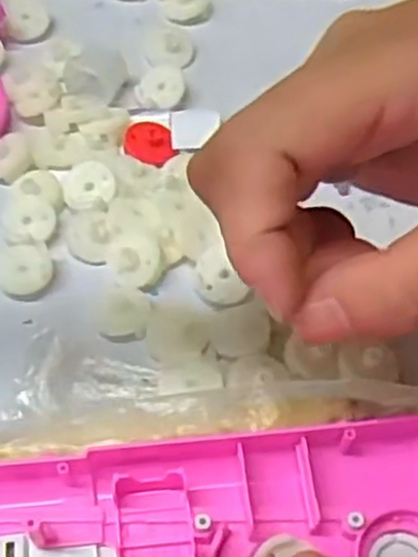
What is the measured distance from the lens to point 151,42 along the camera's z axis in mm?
381

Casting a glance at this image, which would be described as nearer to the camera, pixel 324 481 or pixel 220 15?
pixel 324 481

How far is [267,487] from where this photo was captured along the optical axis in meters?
0.225

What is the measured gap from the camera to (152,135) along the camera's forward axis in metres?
0.343

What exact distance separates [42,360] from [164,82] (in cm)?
15.2

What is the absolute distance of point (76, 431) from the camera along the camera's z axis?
0.229 meters

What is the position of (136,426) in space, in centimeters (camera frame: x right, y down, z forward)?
(-2.2, 4.5, 22.7)

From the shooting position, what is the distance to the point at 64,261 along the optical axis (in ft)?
1.028

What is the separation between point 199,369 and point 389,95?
0.133 meters

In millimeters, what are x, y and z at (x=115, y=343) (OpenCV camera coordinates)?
(-36, 25, 289)

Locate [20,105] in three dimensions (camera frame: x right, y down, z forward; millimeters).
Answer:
(-86, -77, 355)

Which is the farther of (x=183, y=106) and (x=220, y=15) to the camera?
(x=220, y=15)

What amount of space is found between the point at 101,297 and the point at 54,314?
1.9 cm

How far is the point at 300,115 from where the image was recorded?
17.1 cm

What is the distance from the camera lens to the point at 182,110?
35.8cm

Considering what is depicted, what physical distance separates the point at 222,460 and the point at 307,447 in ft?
0.087

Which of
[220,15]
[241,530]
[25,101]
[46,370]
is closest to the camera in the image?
[241,530]

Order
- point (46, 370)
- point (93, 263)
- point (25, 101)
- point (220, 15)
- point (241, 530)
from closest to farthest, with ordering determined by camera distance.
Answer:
1. point (241, 530)
2. point (46, 370)
3. point (93, 263)
4. point (25, 101)
5. point (220, 15)

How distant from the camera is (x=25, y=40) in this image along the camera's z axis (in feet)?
1.272

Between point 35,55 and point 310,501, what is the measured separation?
10.32 inches

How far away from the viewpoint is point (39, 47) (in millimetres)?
385

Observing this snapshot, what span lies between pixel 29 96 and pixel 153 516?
0.214 metres

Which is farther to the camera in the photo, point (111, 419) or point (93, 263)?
point (93, 263)
